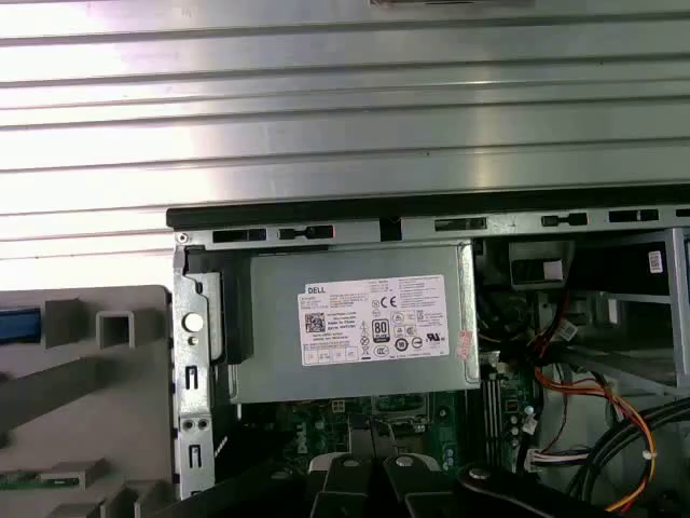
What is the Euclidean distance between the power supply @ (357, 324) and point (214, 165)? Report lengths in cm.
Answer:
23.4 cm
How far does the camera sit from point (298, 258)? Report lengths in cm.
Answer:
22.1 cm
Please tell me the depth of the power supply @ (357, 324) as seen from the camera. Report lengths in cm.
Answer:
22.2 cm
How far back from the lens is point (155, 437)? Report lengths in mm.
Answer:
366 mm
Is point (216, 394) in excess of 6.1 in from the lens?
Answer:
yes
